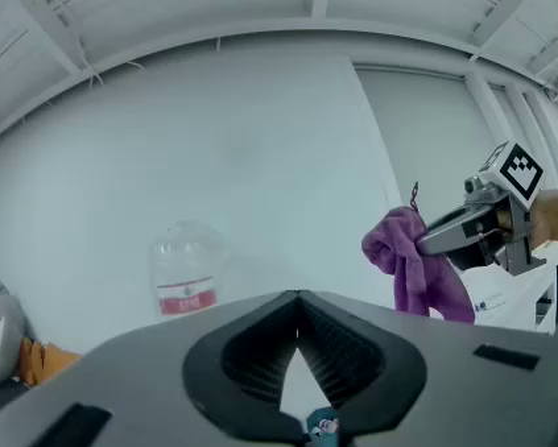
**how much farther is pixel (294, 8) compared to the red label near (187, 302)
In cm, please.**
32.2 centimeters

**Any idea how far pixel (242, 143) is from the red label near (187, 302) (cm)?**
86.6 centimeters

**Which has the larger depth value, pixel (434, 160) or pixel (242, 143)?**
pixel (434, 160)

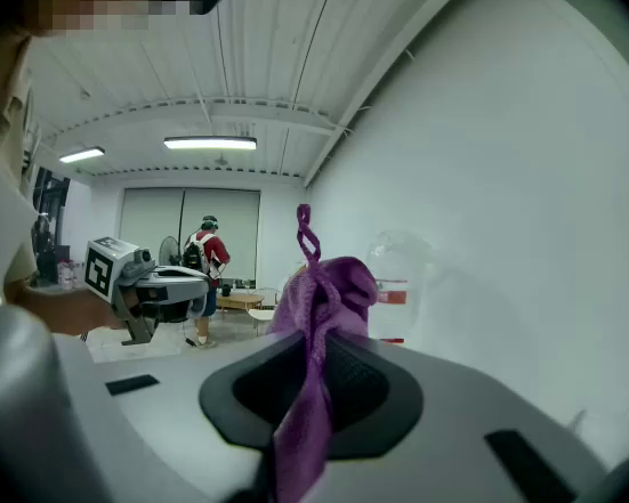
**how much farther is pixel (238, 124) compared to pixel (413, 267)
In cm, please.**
129.7 centimeters

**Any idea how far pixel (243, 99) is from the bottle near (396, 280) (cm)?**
239.6 centimeters

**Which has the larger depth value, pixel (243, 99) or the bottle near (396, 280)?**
pixel (243, 99)

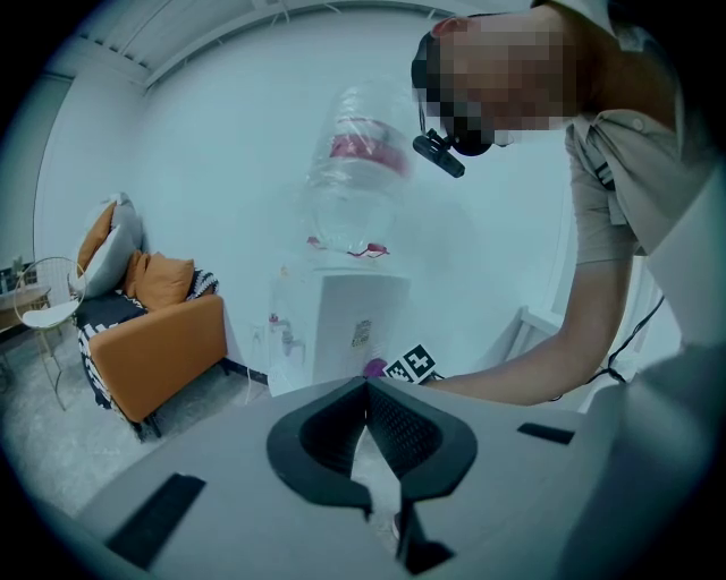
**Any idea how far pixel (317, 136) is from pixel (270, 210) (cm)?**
39.5 centimeters

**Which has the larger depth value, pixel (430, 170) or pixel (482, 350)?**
pixel (482, 350)

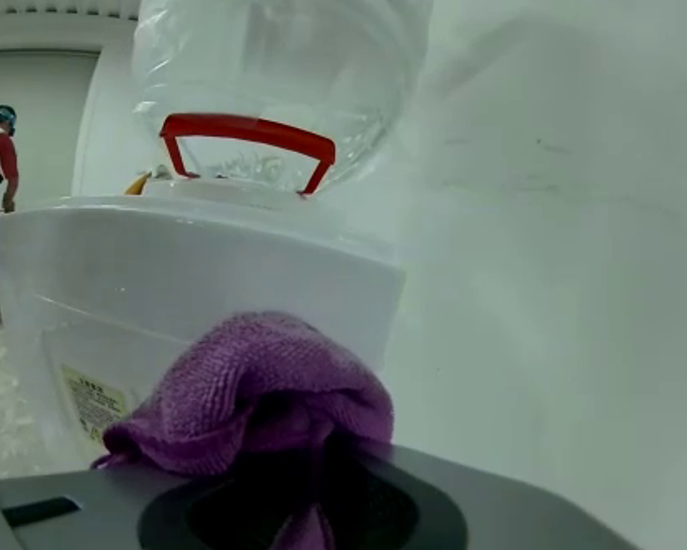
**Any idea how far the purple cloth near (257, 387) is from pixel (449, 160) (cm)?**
38.6 centimeters

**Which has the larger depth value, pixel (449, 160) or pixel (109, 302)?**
pixel (449, 160)

